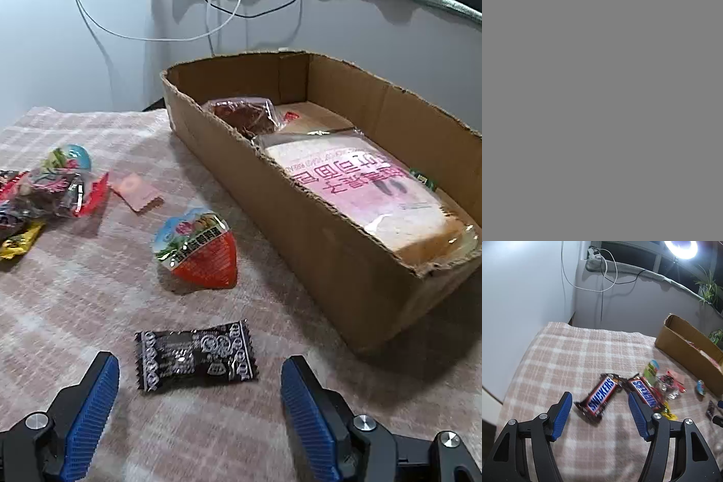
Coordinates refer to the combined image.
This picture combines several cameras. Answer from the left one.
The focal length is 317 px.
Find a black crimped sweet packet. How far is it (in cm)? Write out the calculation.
Position in the image: (194, 355)
Edges: (136, 363), (253, 349)
Apparent size = √((253 − 136)² + (363 − 349)²) = 118 px
Actual size ≈ 5.1 cm
Distance from the camera = focal length × actual size ÷ apparent size = 317 × 5.1 ÷ 118 = 13.7 cm
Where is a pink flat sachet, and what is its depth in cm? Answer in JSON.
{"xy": [137, 191], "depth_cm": 21.1}
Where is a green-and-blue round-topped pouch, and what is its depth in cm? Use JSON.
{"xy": [66, 158], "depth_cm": 22.5}
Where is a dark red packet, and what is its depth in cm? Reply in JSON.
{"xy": [241, 113], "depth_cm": 20.6}
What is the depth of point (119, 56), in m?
0.50
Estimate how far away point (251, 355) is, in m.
0.13
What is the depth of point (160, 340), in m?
0.14
